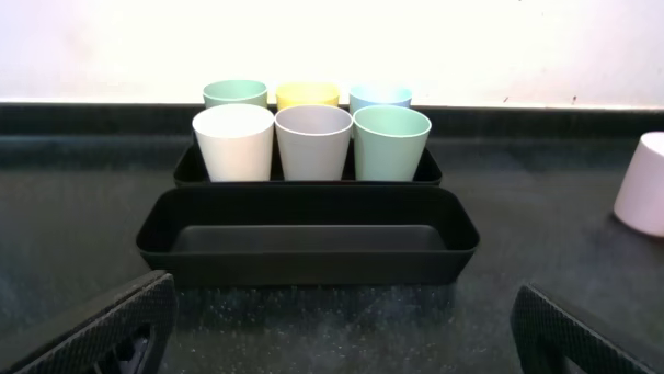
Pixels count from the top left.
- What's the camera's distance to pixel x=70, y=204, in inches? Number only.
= 14.3
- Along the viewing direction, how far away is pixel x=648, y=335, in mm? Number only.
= 259
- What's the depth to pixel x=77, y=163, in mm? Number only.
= 429
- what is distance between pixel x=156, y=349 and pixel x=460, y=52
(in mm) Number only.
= 482
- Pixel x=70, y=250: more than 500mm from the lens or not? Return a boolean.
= False
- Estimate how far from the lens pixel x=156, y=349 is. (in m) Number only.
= 0.088
